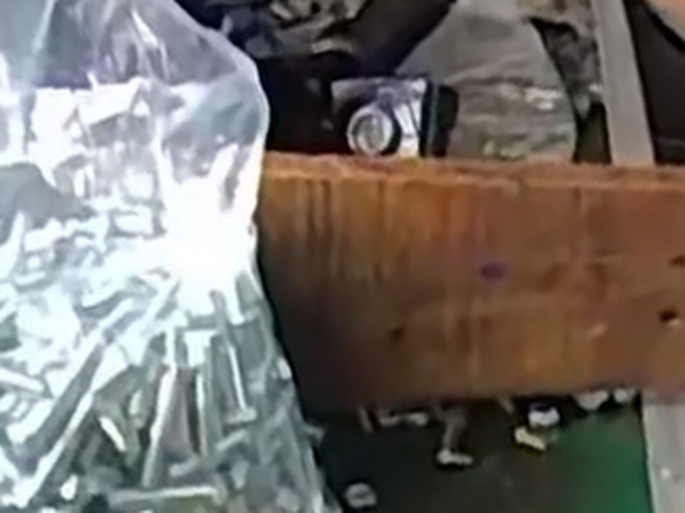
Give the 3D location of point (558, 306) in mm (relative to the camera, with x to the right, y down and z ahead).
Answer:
(68, 16, 533)

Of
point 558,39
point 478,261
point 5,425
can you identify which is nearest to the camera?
point 5,425

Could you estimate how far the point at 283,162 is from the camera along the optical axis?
515 mm

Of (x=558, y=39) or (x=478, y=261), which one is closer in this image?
(x=478, y=261)

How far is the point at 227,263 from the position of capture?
1.528ft

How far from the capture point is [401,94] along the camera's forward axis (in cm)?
63.0

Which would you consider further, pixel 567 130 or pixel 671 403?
pixel 567 130

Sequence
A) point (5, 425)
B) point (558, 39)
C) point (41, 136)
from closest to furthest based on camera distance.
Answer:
1. point (5, 425)
2. point (41, 136)
3. point (558, 39)

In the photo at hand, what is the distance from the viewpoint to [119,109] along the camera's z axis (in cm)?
46.7

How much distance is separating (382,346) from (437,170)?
6.7cm

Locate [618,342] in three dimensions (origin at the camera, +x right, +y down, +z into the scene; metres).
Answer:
(0.088, 0.027, 0.541)

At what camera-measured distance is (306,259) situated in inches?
21.00

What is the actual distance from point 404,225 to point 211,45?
0.302ft

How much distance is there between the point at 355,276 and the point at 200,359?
0.103 m

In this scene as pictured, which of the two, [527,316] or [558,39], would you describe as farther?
[558,39]

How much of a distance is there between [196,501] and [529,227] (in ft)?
0.461

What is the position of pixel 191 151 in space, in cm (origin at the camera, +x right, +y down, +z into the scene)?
(-4.3, -3.0, 47.6)

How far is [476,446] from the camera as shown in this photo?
1.816 feet

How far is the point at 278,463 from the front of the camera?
48.0 centimetres

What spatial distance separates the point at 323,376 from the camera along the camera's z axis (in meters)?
0.553

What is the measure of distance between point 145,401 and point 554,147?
1.095ft

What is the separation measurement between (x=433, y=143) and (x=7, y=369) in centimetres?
25.6

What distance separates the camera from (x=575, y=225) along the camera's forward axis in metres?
0.520
